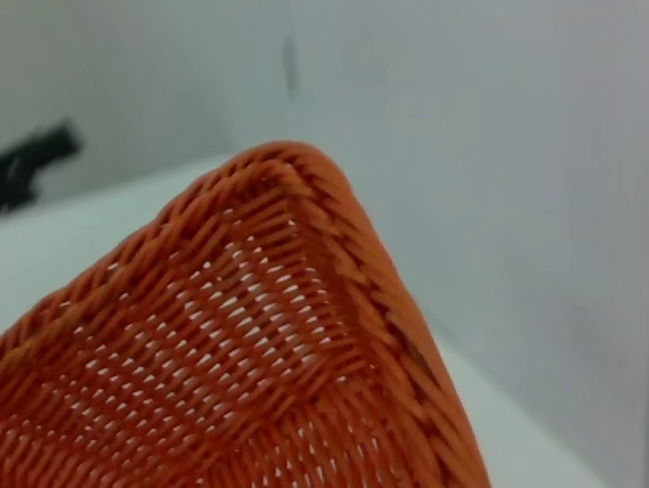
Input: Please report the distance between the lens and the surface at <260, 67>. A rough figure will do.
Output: 31 inches
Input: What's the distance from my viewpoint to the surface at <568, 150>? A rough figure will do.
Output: 18 inches
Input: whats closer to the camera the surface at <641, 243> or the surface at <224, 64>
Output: The surface at <641, 243>
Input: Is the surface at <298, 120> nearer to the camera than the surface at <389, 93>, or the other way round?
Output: The surface at <389, 93>
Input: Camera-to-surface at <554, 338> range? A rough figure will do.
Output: 20 inches
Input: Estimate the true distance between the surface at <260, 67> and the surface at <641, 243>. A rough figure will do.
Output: 17 inches
